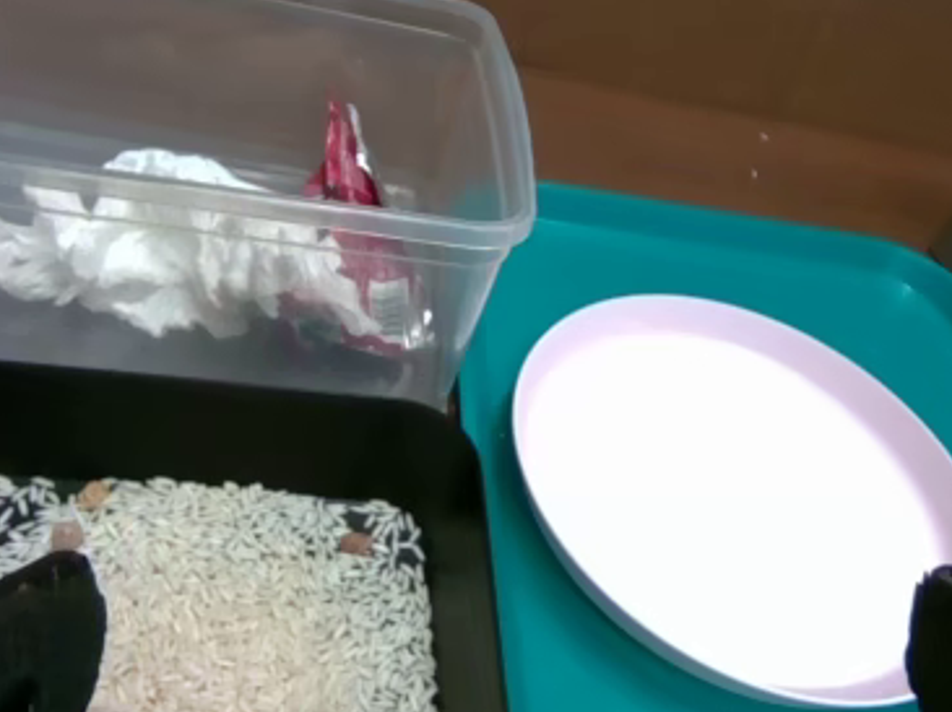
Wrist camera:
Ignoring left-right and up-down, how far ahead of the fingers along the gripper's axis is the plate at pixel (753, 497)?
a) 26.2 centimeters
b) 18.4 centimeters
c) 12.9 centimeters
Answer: b)
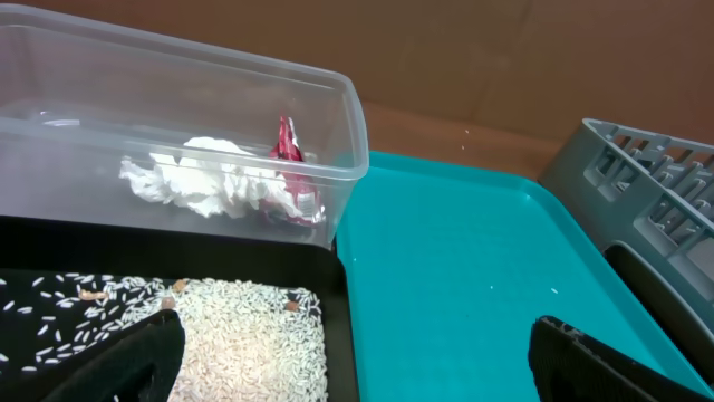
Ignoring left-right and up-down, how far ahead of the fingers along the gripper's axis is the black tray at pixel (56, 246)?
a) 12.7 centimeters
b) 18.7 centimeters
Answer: a)
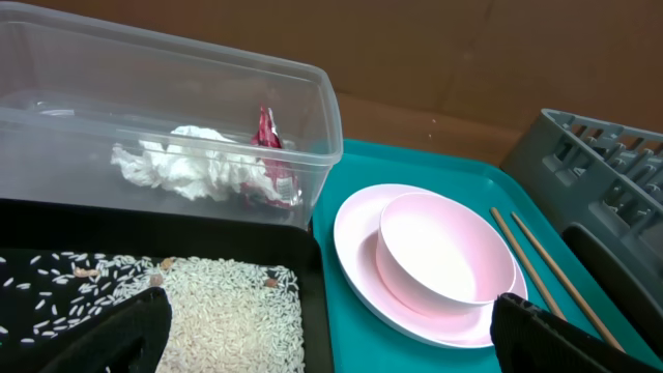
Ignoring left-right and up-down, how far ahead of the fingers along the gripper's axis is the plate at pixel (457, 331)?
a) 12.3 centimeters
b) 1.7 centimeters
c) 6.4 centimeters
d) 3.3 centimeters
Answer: a)
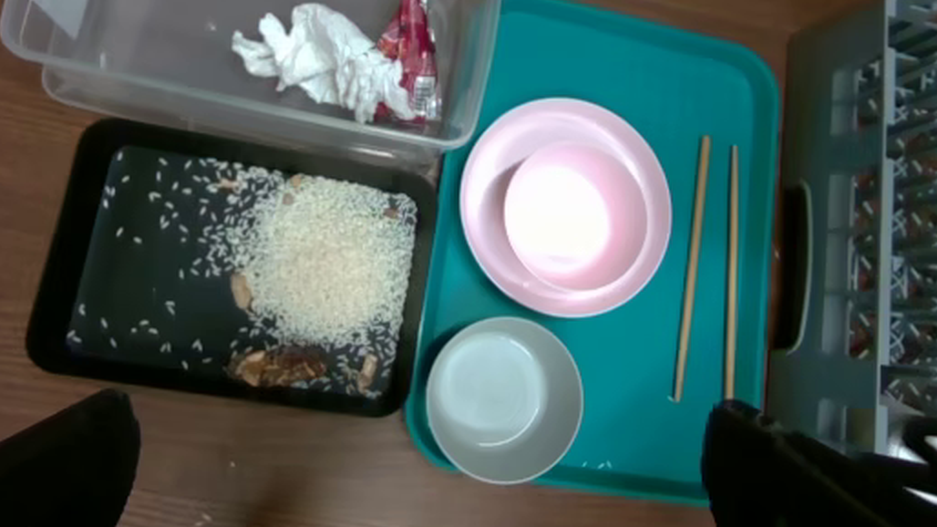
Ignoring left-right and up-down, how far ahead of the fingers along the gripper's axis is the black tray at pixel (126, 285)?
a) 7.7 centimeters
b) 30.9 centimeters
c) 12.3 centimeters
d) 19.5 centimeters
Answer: b)
